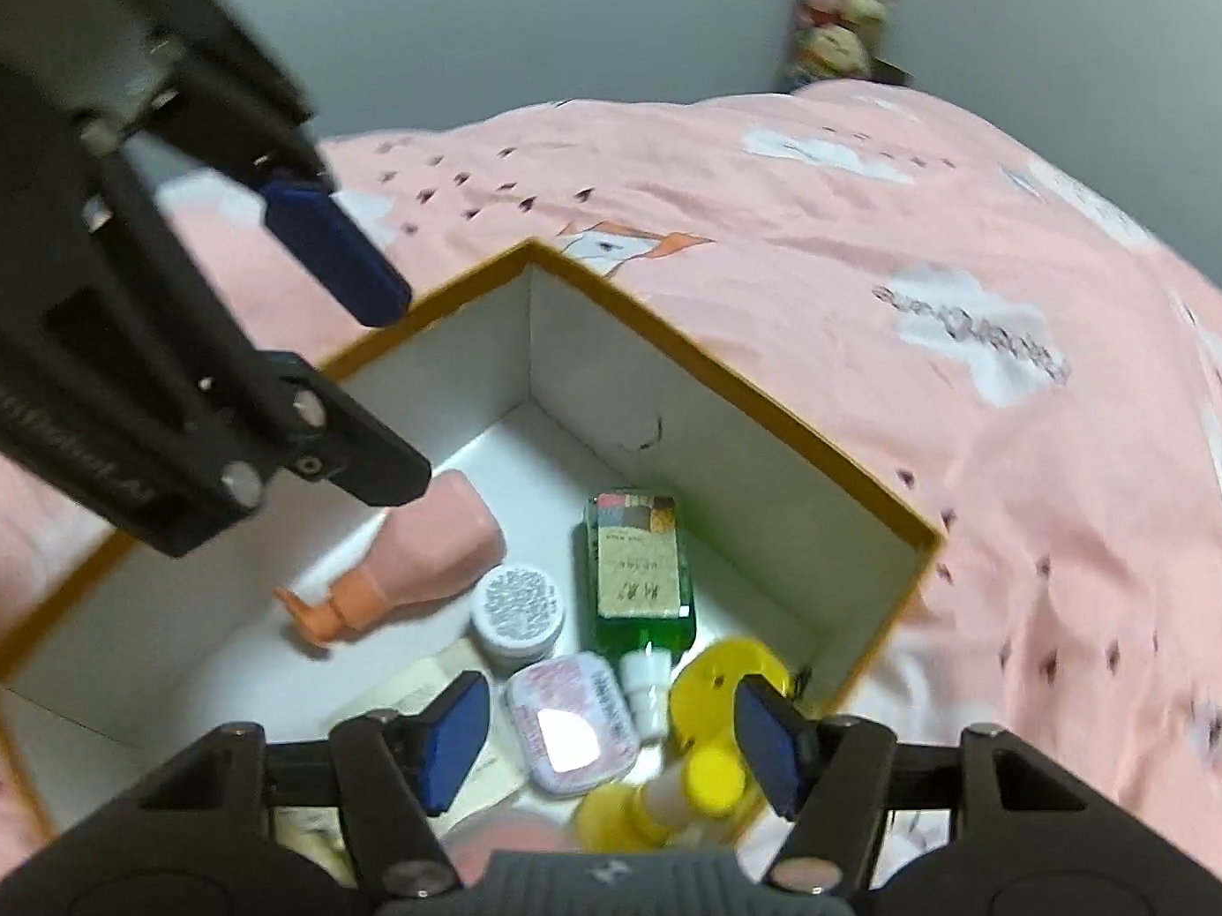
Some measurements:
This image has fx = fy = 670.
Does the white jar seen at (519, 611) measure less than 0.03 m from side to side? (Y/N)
N.

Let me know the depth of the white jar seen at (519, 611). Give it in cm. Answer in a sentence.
The white jar seen at (519, 611) is at a depth of 27.7 cm.

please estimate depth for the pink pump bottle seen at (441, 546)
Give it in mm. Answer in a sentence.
The distance from the camera to the pink pump bottle seen at (441, 546) is 277 mm.

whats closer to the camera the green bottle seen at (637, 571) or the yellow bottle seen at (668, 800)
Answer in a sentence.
Of the green bottle seen at (637, 571) and the yellow bottle seen at (668, 800), nearest the camera position is the yellow bottle.

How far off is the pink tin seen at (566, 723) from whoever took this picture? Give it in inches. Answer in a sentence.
Seen from the camera, the pink tin seen at (566, 723) lies at a depth of 10.8 in.

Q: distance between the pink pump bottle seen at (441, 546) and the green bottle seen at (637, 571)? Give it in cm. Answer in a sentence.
The green bottle seen at (637, 571) lies at a distance from the pink pump bottle seen at (441, 546) of about 8.7 cm.

